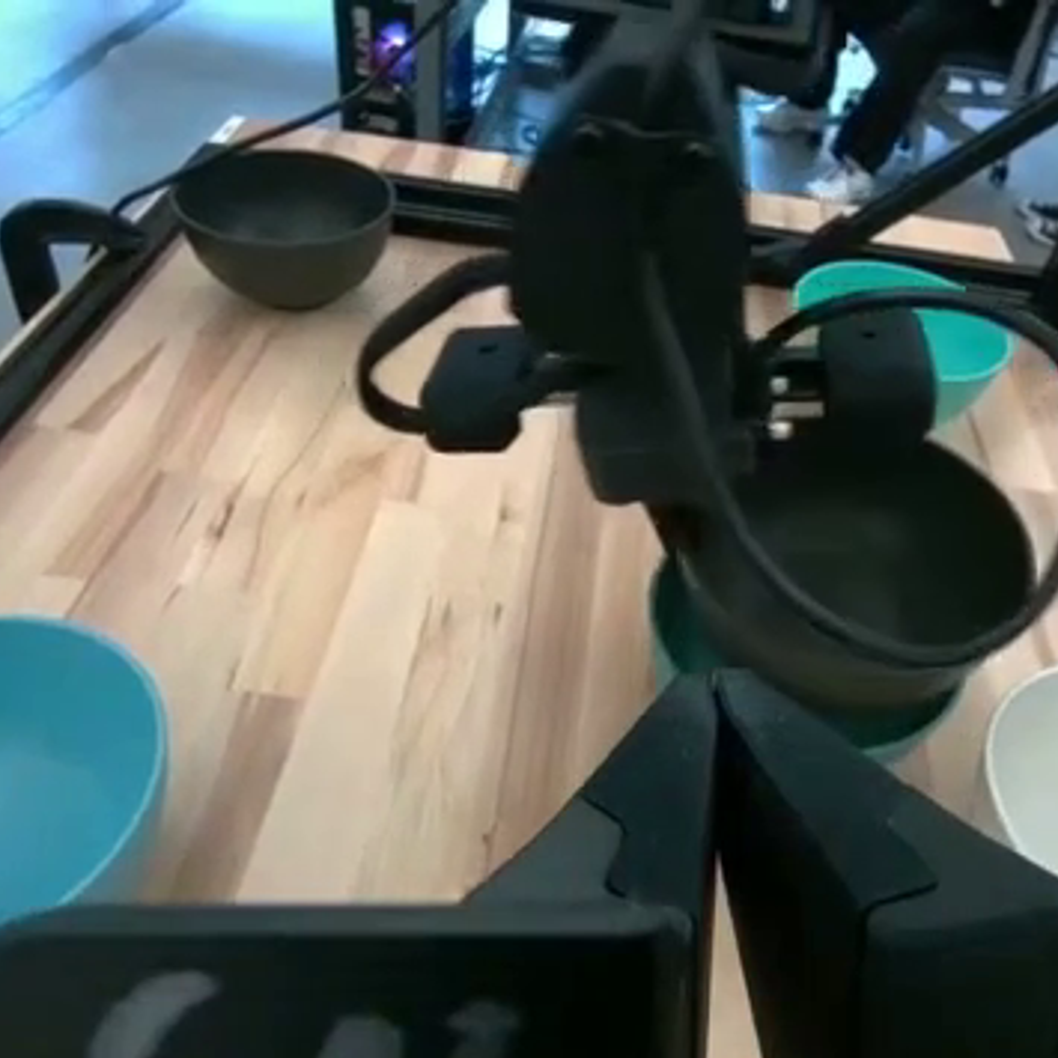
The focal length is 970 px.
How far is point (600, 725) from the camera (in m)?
0.474
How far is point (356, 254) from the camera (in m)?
0.669
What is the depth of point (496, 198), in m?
0.839
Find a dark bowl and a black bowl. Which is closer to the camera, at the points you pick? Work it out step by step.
Dark bowl: pixel (287, 210), depth: about 73.1 cm
Black bowl: pixel (895, 537), depth: about 40.6 cm
Compare the depths: 40.6 < 73.1
Answer: black bowl
